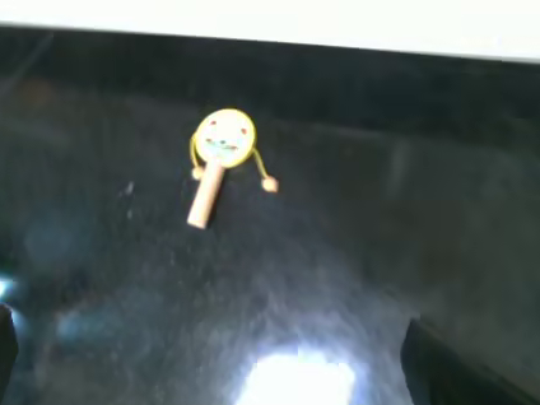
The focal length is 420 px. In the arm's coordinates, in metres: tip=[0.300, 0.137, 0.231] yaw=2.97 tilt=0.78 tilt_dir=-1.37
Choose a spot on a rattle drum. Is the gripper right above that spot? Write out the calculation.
Rattle drum: at (219, 158)
Spot straight below the gripper: (320, 296)
Gap right in the picture ≈ -0.074 m
Gap up in the picture ≈ 0.105 m
Picture right, in the arm's axes = (cos(yaw), sin(yaw)) = (cos(2.97), sin(2.97)) = (-0.985, 0.171)
Picture up, in the arm's axes = (-sin(yaw), cos(yaw)) = (-0.171, -0.985)
Move = gap right × picture right + gap up × picture up = -0.074 × (-0.985, 0.171) + 0.105 × (-0.171, -0.985) = (0.055, -0.116) m
New position = tip + move = (0.300, 0.137) + (0.055, -0.116) = (0.355, 0.021) m
Length of the move = √(0.055² + (-0.116)²) = 0.128 m
Lined up (within 0.02 m)? 0.128 ≥ 0.02, so no
